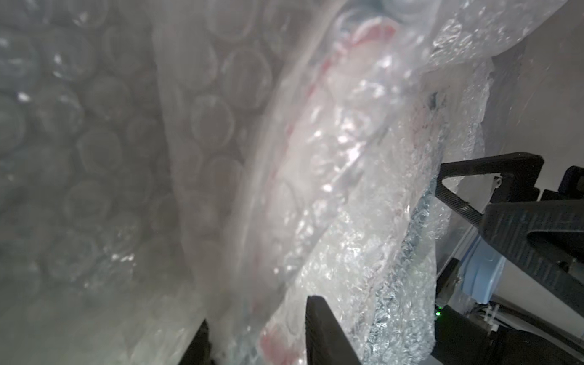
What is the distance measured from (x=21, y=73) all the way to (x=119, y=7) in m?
0.026

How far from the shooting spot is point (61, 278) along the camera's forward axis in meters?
0.082

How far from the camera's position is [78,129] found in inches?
2.71

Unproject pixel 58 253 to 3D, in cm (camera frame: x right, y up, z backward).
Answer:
(-7.0, -2.0, -7.9)

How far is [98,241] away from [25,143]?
0.036 m

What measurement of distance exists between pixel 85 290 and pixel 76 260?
11 mm

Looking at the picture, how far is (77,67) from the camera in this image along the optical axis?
0.206 feet

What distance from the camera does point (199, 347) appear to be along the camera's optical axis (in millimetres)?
72

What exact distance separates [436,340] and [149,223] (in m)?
0.392

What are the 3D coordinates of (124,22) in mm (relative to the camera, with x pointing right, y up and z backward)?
(-42, 38, -65)

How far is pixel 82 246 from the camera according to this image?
0.274ft

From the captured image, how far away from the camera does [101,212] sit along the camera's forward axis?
0.084 m

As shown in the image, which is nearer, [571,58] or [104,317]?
[104,317]

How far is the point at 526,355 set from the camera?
32.7 centimetres

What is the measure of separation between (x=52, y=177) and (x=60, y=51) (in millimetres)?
31

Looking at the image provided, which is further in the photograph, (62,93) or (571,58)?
(571,58)

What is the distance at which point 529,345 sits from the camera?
1.092ft

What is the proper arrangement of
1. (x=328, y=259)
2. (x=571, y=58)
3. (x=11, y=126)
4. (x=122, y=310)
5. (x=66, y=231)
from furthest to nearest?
(x=571, y=58) > (x=328, y=259) > (x=122, y=310) > (x=66, y=231) > (x=11, y=126)

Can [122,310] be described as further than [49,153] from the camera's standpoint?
Yes

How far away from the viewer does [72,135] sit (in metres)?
0.069

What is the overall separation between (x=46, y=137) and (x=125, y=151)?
0.063 feet

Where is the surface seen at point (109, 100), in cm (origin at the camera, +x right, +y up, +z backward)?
(-5.0, 2.1, -7.1)

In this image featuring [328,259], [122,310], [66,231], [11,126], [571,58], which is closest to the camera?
[11,126]
